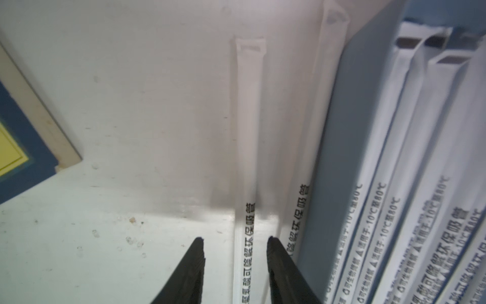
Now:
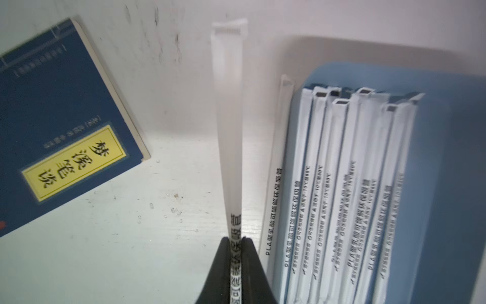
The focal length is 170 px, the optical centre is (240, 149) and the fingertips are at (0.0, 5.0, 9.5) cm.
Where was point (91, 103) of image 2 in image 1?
out of view
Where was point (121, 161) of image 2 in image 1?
[22, 169]
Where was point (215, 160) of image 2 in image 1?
[192, 167]
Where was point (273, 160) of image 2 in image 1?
[298, 173]
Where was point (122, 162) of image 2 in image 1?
[24, 170]
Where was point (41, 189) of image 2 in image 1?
out of view
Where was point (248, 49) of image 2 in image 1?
out of view
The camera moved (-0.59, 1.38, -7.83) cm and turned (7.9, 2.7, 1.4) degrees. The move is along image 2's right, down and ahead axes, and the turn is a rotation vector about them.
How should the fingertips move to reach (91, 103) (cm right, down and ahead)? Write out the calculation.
Same point in image 1: out of view, so can't triangulate
Estimated depth ~ 15.3 cm
Right of the camera ~ -13.4 cm
Down from the camera ~ -3.9 cm
From the fingertips = (right, down, depth) - fingertips = (-13.4, -3.9, 15.3) - (0.0, 5.0, 9.5) = (-13.4, -8.9, 5.8) cm
Is that point where the fingertips would close? no
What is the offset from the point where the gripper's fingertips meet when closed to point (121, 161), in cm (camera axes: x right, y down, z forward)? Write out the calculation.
Same point in image 1: (22, 169)
Lens distortion: small
Without the rotation = (22, 169) rotated by (-7.9, -2.7, -1.4) degrees = (-7, 202)
Shift in x = -7 - 121 = -128 px
Pixels from centre = -7 - 240 = -247 px
Depth = (focal length * move right - pixels from centre * move ahead) / shift = (170 * (-0.59) - (-247) * (-7.83)) / (-128) = (-100.3 - 1934.01) / (-128) = -2034.31 / (-128) = 15.9 cm
Right of the camera = (x - centre x) * depth / focal length = (121 - 240) * 15.9 / 170 = -11.1 cm
Down from the camera = (y - centre y) * depth / focal length = (161 - 149) * 15.9 / 170 = 1.1 cm
From the fingertips = (right, down, depth) - fingertips = (-11.1, 1.1, 15.9) - (0.0, 5.0, 9.5) = (-11.1, -3.9, 6.4) cm
Is that point where the fingertips would close? no
